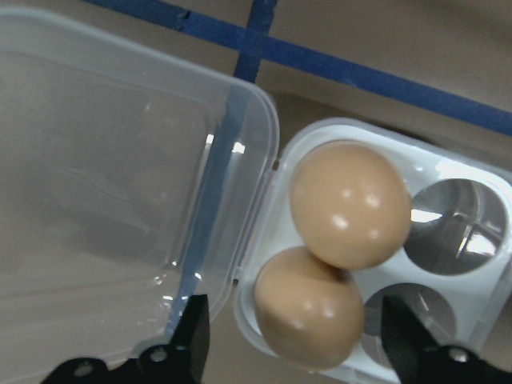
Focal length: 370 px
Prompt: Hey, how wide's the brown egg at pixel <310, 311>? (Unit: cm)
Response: 4.4 cm

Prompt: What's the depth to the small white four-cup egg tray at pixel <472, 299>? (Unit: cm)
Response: 16.0 cm

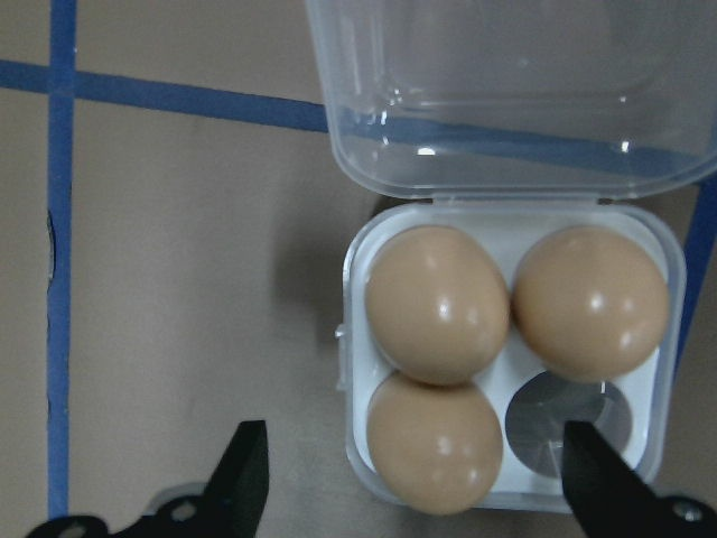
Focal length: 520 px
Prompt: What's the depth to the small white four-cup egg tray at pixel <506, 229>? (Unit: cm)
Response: 16.5 cm

